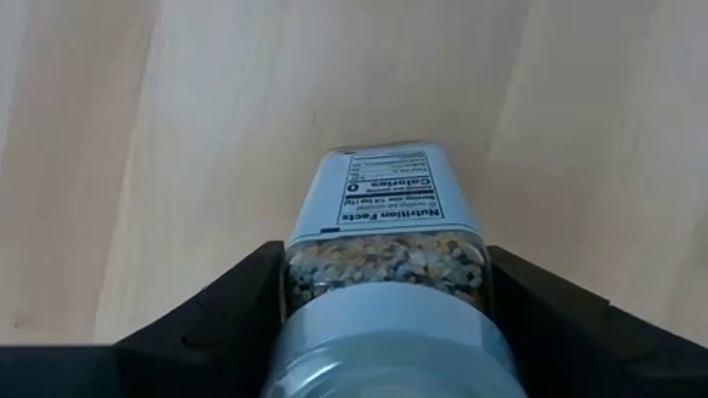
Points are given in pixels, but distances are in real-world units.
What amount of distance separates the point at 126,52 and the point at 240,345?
5.61 inches

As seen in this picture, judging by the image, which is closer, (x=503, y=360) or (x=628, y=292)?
(x=503, y=360)

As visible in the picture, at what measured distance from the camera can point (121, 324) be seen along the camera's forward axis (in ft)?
0.607

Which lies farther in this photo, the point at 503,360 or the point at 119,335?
the point at 119,335

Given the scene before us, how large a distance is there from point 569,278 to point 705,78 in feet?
0.314

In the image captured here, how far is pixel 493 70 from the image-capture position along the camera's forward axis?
182 millimetres

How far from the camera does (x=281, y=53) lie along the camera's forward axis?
0.570ft

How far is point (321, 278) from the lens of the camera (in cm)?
8.2

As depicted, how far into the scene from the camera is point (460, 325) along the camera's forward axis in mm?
69

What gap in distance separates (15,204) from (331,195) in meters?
0.142

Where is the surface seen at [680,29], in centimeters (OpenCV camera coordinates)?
(12.7, -6.7, 18.6)

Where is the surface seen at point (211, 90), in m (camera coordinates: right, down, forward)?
(-0.055, -0.042, 0.174)

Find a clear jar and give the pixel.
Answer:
(397,231)

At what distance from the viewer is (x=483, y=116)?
18.4 cm

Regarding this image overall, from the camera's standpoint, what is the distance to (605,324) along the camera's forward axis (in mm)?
69

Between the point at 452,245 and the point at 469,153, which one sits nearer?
the point at 452,245

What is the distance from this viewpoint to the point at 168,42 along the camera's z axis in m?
0.169

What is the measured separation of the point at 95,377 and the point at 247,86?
15.1 centimetres
